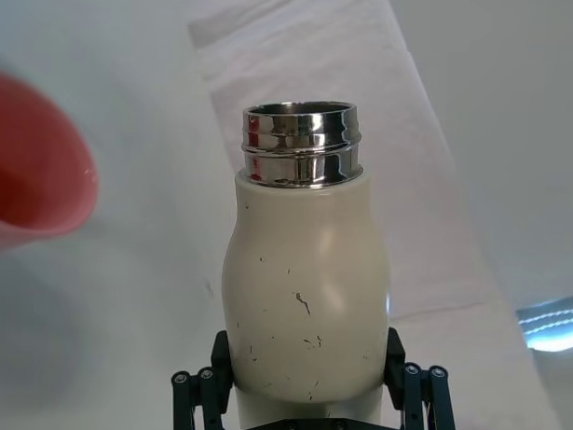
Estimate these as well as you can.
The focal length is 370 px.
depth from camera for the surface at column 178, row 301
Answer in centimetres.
~32.7 cm
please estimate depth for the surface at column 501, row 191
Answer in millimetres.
~687 mm
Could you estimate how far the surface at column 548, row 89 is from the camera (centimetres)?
~64.3 cm
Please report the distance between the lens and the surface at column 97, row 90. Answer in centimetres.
~33.0 cm
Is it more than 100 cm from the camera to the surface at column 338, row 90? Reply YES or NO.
NO
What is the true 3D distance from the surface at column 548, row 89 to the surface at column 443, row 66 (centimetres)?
~18.3 cm
